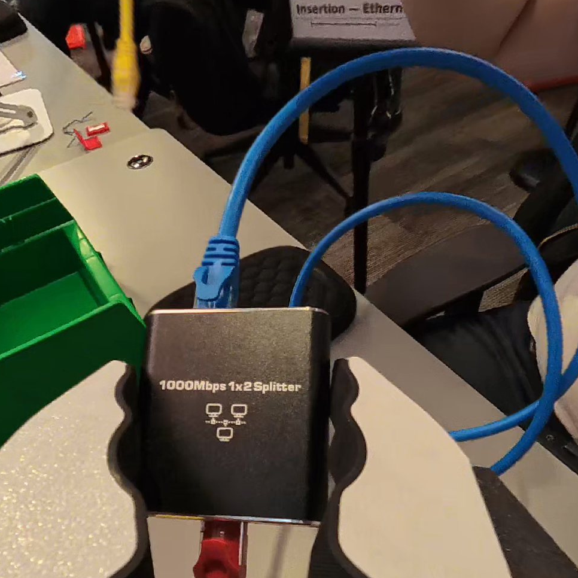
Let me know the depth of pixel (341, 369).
122mm.

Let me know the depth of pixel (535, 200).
769mm.

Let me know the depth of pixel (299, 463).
112mm.

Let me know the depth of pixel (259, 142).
165mm.

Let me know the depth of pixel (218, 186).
611mm.

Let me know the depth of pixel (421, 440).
96mm.

